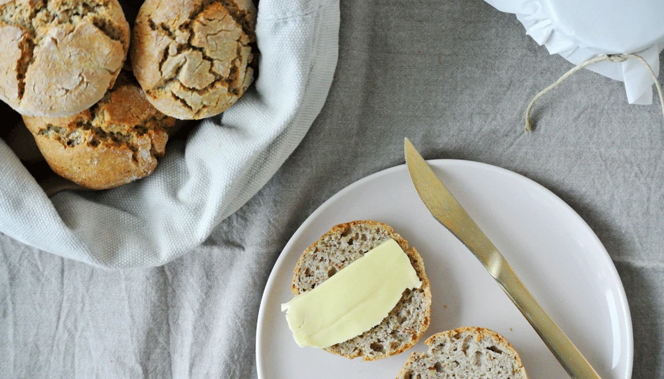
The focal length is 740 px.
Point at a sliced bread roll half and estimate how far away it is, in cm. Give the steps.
Position in the image: (342, 257)
Edge pixels: (326, 233), (411, 346)
Span in the image = sqrt((411 - 326)^2 + (346 - 233)^2) = 141 px
Physical span: about 8.3 cm
Depth = focal length * physical span / span in the image = 740 * 8.3 / 141 = 43.6 cm
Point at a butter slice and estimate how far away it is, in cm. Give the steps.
Position in the image: (352, 297)
Edge pixels: (293, 336), (409, 260)
Span in the image = sqrt((409 - 293)^2 + (336 - 260)^2) = 139 px
Physical span: about 7.9 cm
Depth = focal length * physical span / span in the image = 740 * 7.9 / 139 = 42.1 cm
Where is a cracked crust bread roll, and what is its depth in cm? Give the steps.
Position in the image: (104, 139)
Edge pixels: (42, 152), (174, 123)
Span in the image = sqrt((174 - 42)^2 + (152 - 123)^2) = 135 px
Physical span: about 7.1 cm
Depth = focal length * physical span / span in the image = 740 * 7.1 / 135 = 38.9 cm
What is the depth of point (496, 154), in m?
0.439
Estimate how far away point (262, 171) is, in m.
0.415
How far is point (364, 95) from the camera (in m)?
0.435
